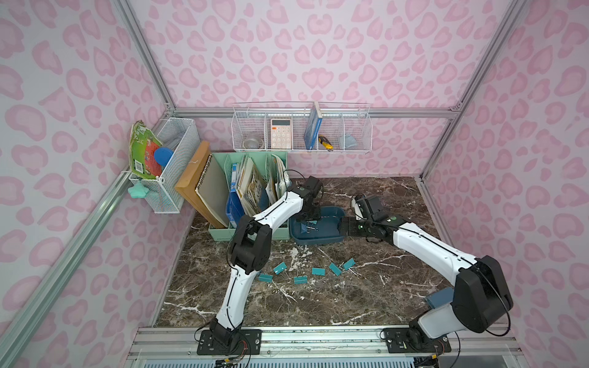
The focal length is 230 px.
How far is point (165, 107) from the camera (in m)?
0.92
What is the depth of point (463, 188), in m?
0.99
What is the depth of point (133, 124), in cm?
70.3
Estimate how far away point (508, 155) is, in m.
0.78
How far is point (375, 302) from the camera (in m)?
0.83
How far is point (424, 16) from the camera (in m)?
0.74
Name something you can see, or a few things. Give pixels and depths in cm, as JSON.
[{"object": "yellow black small tool", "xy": [324, 141], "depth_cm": 96.4}, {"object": "blue round disc", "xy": [162, 155], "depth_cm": 76.9}, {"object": "mint star hook", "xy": [137, 190], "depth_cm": 63.7}, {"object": "grey spiral notebook", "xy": [213, 179], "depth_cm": 87.4}, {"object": "white orange calculator", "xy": [281, 137], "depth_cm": 95.8}, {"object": "clear tape roll", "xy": [251, 143], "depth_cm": 97.8}]
